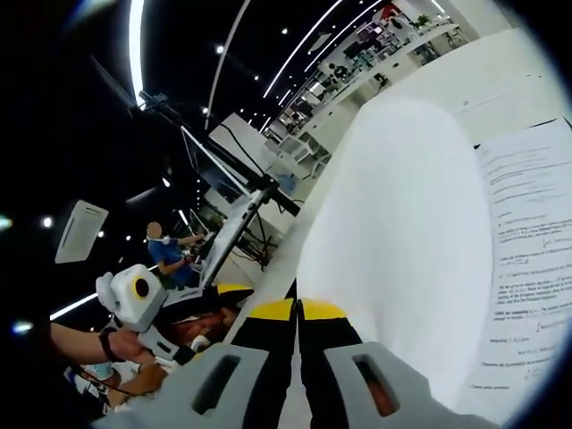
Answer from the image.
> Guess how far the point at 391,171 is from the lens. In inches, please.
11.2 in
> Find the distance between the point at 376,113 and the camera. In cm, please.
55.3 cm
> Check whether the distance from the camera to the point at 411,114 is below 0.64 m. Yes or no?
yes
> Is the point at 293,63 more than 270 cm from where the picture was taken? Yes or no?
yes
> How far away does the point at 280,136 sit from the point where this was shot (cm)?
494.4 cm
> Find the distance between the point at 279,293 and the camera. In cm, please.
33.5 cm
